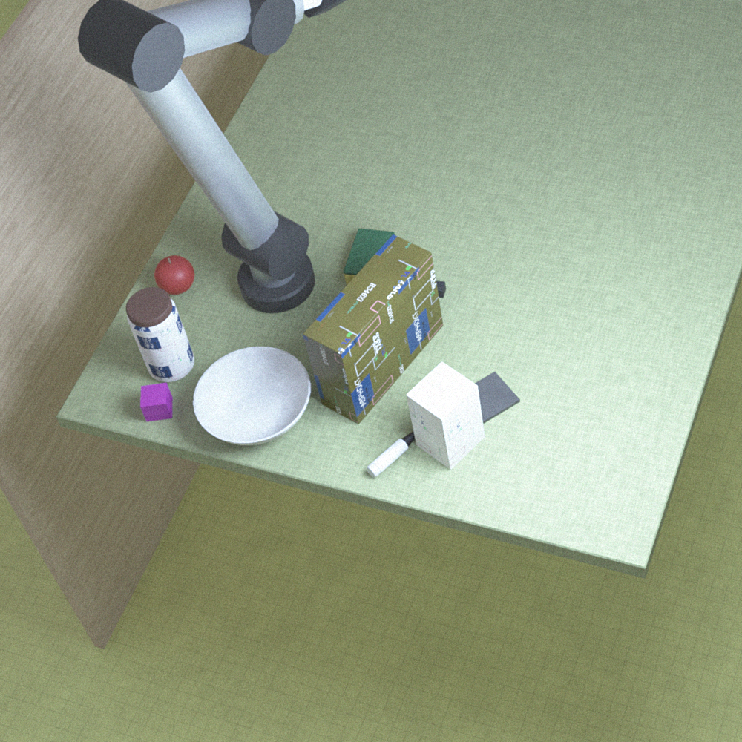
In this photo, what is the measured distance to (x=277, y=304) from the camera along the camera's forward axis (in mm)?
2391

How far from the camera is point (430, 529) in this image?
10.240ft

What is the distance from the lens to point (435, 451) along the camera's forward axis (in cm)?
219.1

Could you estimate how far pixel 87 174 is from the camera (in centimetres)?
262.6

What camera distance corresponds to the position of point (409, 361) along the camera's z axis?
7.579 feet

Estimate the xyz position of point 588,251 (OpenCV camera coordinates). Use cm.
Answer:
(33.0, -18.2, 240.0)

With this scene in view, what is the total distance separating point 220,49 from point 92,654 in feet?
3.886

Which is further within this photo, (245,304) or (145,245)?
(145,245)

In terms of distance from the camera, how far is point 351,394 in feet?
7.239

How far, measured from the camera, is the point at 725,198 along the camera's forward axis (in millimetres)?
2426

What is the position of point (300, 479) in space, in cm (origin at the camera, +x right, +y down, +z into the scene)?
(-10.0, 15.3, 222.4)

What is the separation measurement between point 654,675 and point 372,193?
1.037 meters

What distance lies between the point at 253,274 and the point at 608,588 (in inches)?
40.44

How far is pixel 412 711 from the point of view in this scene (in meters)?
2.893

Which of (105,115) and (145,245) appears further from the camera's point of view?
(145,245)

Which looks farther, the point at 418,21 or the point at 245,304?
the point at 418,21

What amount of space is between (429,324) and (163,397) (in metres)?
0.401

